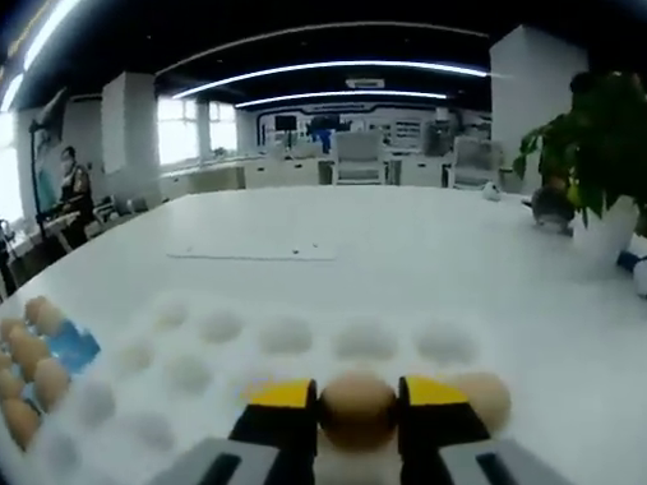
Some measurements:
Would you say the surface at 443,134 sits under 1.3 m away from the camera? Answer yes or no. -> no
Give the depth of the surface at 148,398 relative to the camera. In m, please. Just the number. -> 0.12
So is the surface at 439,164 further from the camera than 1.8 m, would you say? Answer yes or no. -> yes
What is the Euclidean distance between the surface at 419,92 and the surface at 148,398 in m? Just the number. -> 6.66
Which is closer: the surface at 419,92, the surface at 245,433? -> surface at 245,433
